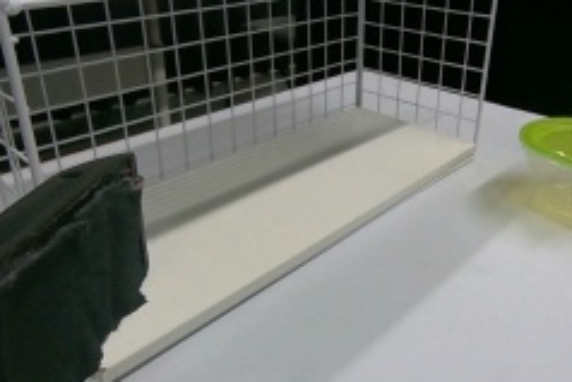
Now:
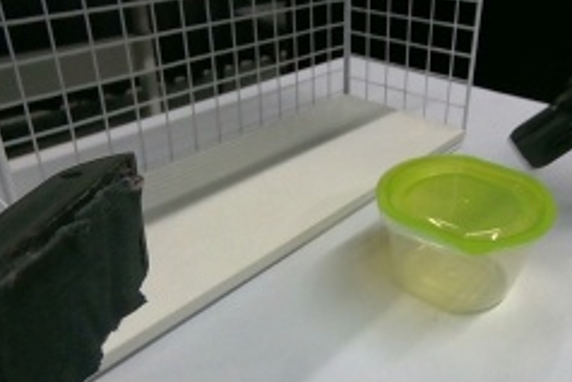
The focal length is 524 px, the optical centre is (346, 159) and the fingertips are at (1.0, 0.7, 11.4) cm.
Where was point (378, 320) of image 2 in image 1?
[393, 330]
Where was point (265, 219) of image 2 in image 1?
[280, 229]
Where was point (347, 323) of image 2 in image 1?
[362, 332]
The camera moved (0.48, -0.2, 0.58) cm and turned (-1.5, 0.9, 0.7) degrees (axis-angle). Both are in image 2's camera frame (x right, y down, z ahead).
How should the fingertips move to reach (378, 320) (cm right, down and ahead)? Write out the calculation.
Same point in image 1: (393, 330)
Lens distortion: small
With the camera's turn undone = (393, 330) rotated by (1.5, -0.9, -0.7) degrees = (386, 314)
Disparity in x = 386 - 378 = 8 px, too small to triangulate
Estimated depth ≈ 30.2 cm
Right of the camera = (x - centre x) · depth / focal length = (378 - 346) · 30.2 / 524 = 1.8 cm
Down from the camera = (y - centre y) · depth / focal length = (320 - 159) · 30.2 / 524 = 9.3 cm
From the fingertips = (right, down, depth) - fingertips = (1.8, 9.3, 30.2) - (1.0, 0.7, 11.4) = (0.8, 8.6, 18.8) cm
Between the fingers? no
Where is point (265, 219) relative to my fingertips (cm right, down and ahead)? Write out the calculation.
Same point in image 1: (280, 229)
Lens distortion: small
With the camera's turn undone = (280, 229) rotated by (1.5, -0.9, -0.7) degrees = (273, 216)
Disparity in x = 273 - 265 = 8 px, too small to triangulate
Estimated depth ≈ 36.8 cm
Right of the camera = (x - centre x) · depth / focal length = (265 - 346) · 36.8 / 524 = -5.7 cm
Down from the camera = (y - centre y) · depth / focal length = (219 - 159) · 36.8 / 524 = 4.2 cm
From the fingertips = (right, down, depth) - fingertips = (-5.7, 4.2, 36.8) - (1.0, 0.7, 11.4) = (-6.7, 3.5, 25.4) cm
Between the fingers? no
